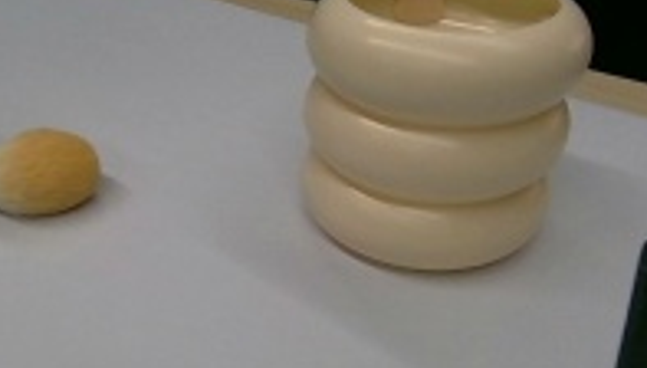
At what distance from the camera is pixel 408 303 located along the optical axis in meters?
0.278

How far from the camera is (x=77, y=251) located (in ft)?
0.956

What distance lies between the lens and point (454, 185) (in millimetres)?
268

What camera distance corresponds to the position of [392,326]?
0.877ft

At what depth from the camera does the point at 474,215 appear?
11.01 inches

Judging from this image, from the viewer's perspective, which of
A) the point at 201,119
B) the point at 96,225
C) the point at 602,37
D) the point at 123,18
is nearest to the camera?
the point at 96,225

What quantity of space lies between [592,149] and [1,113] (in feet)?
1.050

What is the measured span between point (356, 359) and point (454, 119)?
8.9 cm

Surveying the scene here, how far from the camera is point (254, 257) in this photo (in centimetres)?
29.6

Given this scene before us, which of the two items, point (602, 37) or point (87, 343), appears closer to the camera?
point (87, 343)

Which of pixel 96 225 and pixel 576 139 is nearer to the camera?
pixel 96 225

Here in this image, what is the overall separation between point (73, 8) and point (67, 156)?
28.3 cm

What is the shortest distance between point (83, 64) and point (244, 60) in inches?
4.17

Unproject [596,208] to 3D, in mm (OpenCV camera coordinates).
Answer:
(118, 11, 342)

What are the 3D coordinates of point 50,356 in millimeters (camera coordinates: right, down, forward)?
(-97, 62, 241)

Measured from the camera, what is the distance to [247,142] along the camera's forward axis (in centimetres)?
37.7

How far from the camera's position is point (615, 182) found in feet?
1.189

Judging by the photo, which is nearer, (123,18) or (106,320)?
(106,320)

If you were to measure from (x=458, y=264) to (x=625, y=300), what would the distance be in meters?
0.061

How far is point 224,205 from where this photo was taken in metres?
0.327

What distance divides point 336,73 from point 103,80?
0.734ft

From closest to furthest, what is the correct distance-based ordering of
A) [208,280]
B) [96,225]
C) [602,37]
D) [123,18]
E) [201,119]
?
[208,280] < [96,225] < [201,119] < [123,18] < [602,37]

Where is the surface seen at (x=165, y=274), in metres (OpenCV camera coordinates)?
(-0.064, 0.037, 0.283)
